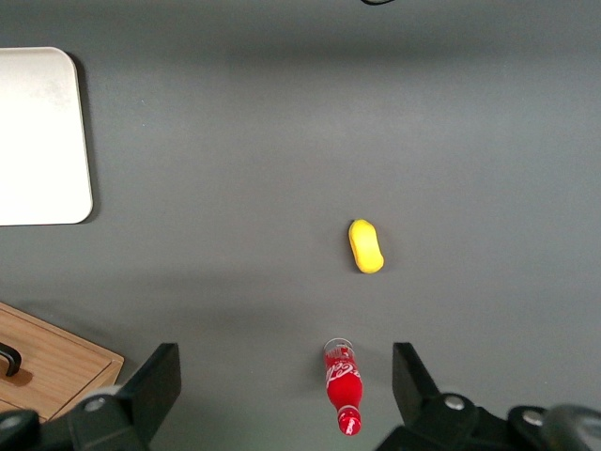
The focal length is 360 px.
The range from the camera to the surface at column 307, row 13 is 54.1 centimetres.
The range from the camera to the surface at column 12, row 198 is 57.7 centimetres.
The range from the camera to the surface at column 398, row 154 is 57.4 centimetres.
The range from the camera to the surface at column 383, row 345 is 62.4 centimetres.
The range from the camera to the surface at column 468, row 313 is 61.6 centimetres.
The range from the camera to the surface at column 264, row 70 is 55.3 centimetres.
